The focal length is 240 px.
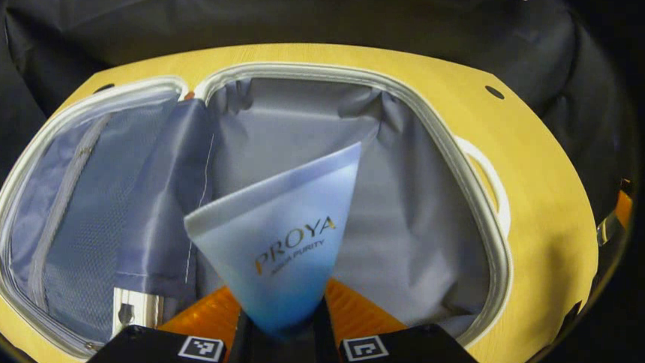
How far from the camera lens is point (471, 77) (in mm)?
424

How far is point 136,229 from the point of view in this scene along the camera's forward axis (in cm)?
9.0

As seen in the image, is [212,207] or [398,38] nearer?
[212,207]

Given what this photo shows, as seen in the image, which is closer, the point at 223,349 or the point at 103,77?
the point at 223,349

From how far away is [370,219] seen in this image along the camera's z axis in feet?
0.596

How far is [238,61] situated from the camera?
340mm

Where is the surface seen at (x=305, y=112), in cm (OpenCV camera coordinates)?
(-1.6, -7.9, 23.1)

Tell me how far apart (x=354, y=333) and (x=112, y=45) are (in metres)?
0.633

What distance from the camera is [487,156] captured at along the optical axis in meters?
0.264

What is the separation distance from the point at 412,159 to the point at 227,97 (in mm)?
181

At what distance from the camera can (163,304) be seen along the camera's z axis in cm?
7.8

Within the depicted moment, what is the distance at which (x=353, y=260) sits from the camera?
16.2 cm

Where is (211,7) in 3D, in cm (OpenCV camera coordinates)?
(-18.5, -36.3, 28.5)

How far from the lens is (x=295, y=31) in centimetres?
36.8

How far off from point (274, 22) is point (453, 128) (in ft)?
1.218

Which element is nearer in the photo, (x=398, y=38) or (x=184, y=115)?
(x=184, y=115)
